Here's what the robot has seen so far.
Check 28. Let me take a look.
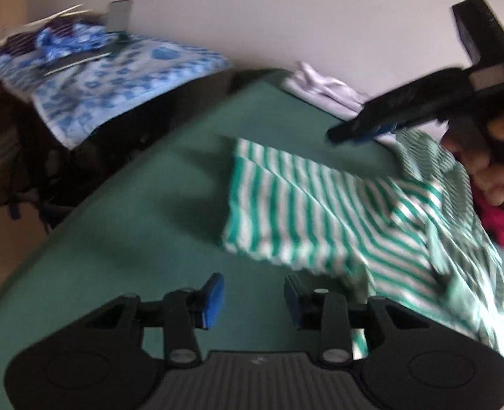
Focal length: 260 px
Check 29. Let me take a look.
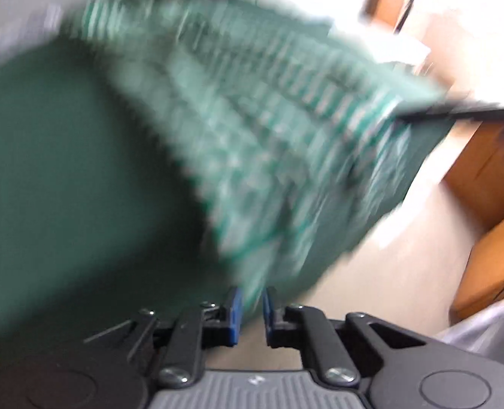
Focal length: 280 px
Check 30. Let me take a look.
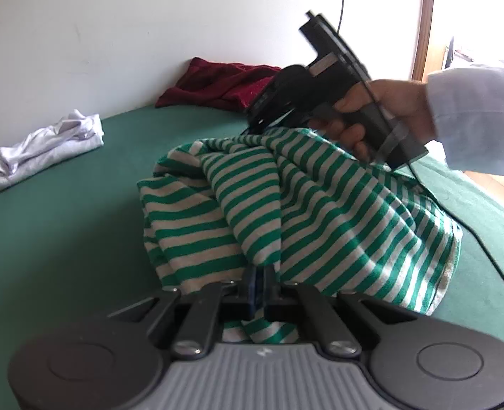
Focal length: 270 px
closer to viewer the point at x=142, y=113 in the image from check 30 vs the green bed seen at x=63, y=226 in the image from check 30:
The green bed seen at x=63, y=226 in the image from check 30
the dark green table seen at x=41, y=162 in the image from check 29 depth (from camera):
7.6 in
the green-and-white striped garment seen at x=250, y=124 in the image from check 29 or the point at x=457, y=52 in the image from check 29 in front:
The green-and-white striped garment seen at x=250, y=124 in the image from check 29
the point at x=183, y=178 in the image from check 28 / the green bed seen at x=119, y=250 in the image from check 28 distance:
3.5 in
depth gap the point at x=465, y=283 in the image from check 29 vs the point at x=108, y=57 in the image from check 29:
26.7 in
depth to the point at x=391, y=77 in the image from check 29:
14.2 in
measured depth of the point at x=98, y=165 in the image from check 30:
13.7 in
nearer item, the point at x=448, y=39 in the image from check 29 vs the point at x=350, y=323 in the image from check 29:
The point at x=350, y=323 in the image from check 29
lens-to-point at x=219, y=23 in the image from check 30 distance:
22.3 in
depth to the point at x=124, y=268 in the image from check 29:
6.6 in
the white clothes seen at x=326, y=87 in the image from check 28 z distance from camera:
17.0 in
